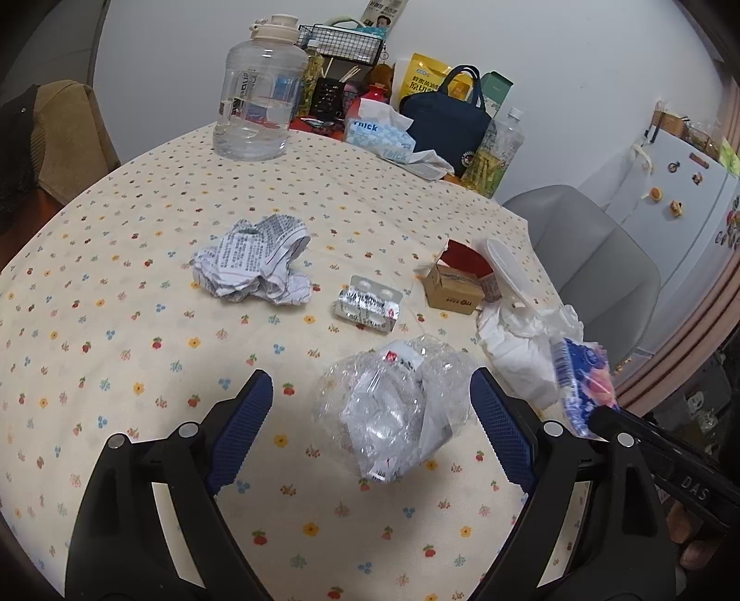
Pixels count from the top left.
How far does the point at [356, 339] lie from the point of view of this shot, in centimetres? 19.6
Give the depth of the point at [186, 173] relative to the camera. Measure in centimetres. 27.7
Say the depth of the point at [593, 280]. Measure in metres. 0.514
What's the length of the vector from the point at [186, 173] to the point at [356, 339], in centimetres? 29.7
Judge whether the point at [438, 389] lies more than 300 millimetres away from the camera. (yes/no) no
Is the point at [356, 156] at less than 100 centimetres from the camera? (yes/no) yes
